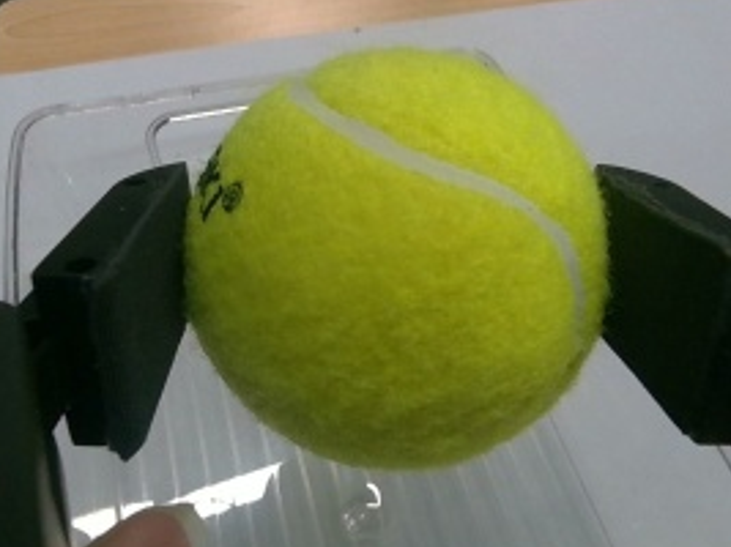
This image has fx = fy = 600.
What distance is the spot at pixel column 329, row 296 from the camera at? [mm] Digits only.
82
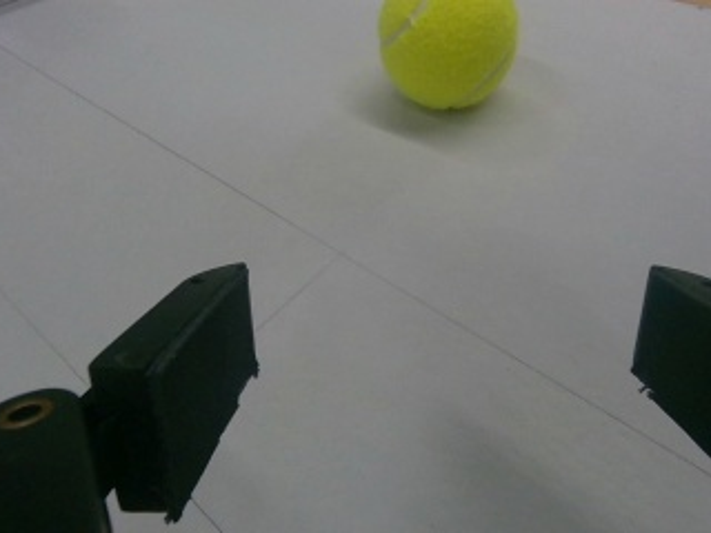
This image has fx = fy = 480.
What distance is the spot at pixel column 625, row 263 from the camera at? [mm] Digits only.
175
